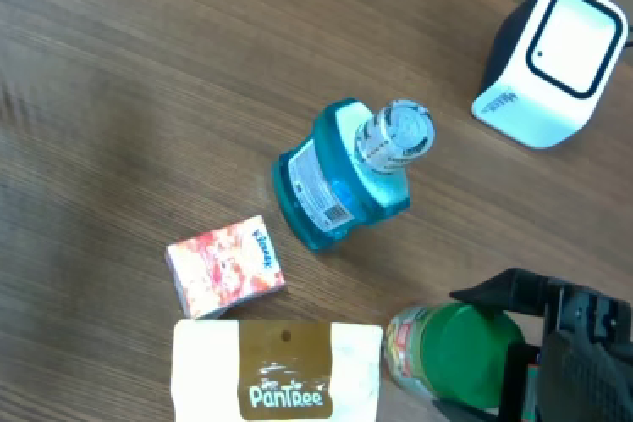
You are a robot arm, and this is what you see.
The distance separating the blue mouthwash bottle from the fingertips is 23.3 cm.
